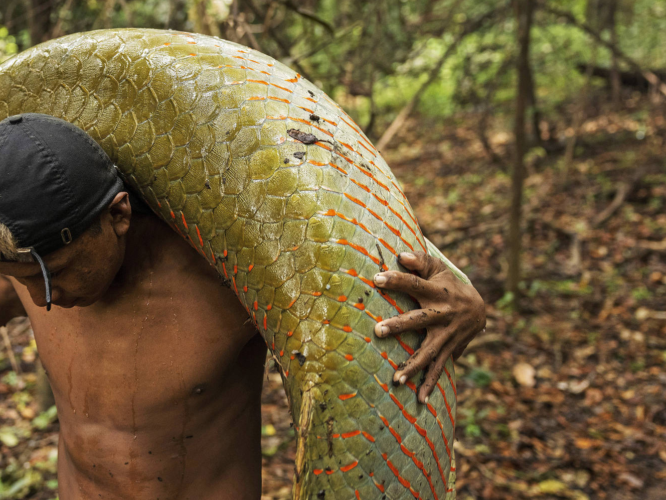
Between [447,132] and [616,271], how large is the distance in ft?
14.8

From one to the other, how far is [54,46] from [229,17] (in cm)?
124

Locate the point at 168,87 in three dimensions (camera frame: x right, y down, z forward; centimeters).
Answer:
(-30, -29, 134)

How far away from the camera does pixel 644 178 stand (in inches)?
267

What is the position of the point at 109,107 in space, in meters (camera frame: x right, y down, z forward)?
(-0.42, -0.27, 1.38)

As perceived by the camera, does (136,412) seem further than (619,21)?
No

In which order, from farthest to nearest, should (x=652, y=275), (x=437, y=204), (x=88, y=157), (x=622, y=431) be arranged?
(x=437, y=204) → (x=652, y=275) → (x=622, y=431) → (x=88, y=157)

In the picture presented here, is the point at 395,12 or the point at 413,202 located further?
the point at 395,12

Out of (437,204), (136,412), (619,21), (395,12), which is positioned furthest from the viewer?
(619,21)

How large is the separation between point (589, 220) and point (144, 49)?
555cm

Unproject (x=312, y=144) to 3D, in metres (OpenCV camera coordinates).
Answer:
(-0.04, -0.18, 1.29)

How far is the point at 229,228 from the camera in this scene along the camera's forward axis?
1282 millimetres

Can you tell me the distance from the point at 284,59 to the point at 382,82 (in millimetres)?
8039

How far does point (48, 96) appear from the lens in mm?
1423

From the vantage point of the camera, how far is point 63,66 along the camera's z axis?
141 cm

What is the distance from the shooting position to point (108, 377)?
147 cm

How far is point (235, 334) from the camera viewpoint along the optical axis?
148 centimetres

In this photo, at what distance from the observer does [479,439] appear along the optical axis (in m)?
4.03

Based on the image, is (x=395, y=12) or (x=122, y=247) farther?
(x=395, y=12)

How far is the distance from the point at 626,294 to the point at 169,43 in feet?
15.1

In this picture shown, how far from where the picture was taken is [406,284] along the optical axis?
1239 millimetres

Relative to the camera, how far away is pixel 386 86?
10021mm

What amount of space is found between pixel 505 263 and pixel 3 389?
356 centimetres
